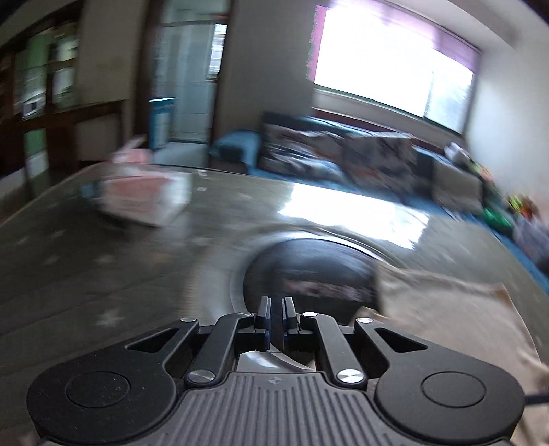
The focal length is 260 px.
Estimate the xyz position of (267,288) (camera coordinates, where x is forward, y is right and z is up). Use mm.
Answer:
(255, -3, -40)

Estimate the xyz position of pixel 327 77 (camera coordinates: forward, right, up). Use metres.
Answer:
(2.349, 0.625, 1.841)

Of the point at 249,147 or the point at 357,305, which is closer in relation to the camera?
the point at 357,305

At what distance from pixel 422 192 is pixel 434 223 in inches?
69.05

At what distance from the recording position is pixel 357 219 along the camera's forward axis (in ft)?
1.395

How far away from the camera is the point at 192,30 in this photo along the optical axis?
2.514m

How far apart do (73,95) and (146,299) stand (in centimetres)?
279.9

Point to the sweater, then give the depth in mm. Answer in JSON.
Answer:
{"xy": [446, 325], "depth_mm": 230}

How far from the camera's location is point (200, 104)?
311.4 centimetres

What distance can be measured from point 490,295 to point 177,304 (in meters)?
0.431

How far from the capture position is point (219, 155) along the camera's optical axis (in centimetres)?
136.8

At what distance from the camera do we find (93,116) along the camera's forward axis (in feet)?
5.454

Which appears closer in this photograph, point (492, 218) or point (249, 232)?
point (249, 232)

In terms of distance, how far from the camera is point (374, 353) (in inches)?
2.91

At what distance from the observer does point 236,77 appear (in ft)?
6.596

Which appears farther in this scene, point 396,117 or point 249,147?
point 396,117

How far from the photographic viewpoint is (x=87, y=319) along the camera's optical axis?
0.177 meters

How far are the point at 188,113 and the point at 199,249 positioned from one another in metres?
3.578
